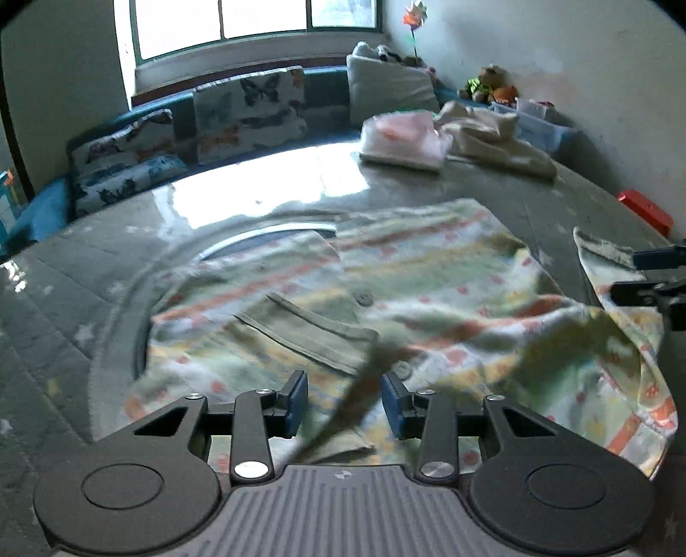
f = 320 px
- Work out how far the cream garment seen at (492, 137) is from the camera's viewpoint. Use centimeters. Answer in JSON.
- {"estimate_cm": 44.8}
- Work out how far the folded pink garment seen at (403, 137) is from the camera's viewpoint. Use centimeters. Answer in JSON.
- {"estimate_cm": 39.6}
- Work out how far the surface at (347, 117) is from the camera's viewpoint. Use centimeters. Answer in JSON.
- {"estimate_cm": 171.1}
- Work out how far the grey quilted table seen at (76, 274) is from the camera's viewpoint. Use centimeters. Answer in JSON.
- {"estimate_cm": 27.0}
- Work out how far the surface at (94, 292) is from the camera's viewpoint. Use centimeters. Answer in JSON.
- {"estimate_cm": 24.8}
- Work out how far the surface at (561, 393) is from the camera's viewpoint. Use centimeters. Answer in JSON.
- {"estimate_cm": 16.1}
